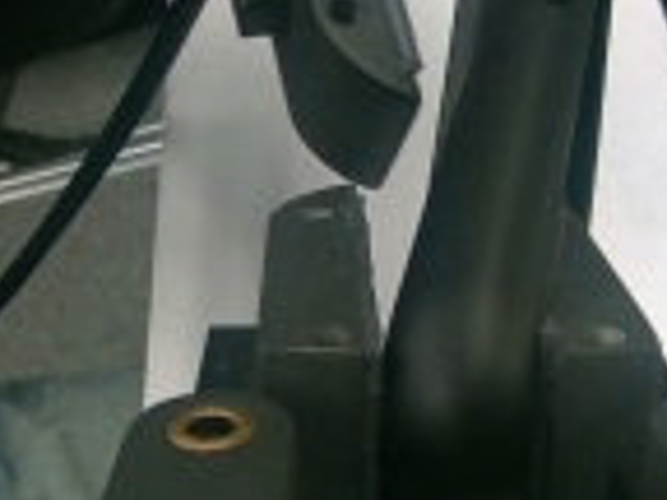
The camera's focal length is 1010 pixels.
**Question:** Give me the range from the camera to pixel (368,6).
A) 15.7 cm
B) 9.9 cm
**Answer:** B

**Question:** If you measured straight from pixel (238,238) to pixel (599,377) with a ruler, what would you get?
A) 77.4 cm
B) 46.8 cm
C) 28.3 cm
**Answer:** C

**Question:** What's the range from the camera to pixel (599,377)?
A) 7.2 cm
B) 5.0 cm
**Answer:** A

